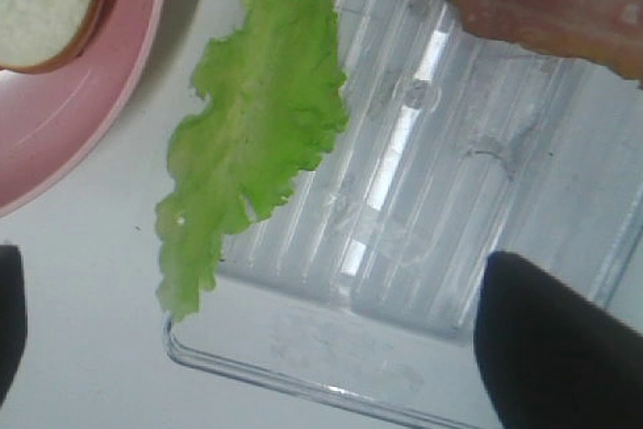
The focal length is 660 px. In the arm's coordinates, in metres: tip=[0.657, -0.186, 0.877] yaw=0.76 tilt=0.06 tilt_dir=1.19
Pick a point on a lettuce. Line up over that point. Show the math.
Lettuce: at (270, 80)
Going straight down, the gripper lands at: (241, 169)
Error right in the picture ≈ 0.010 m
Error up in the picture ≈ 0.017 m
Picture right, in the arm's axes = (cos(yaw), sin(yaw)) = (cos(0.76), sin(0.76)) = (0.725, 0.689)
Picture up, in the arm's axes = (-sin(yaw), cos(yaw)) = (-0.689, 0.725)
Move = error right * picture right + error up * picture up = 0.010 * (0.725, 0.689) + 0.017 * (-0.689, 0.725) = (-0.004, 0.019) m
New position = tip + move = (0.657, -0.186) + (-0.004, 0.019) = (0.653, -0.167) m
Length of the move = sqrt((-0.004)^2 + 0.019^2) = 0.019 m
Lined up already (within 0.02 m)? 0.019 < 0.02, so yes
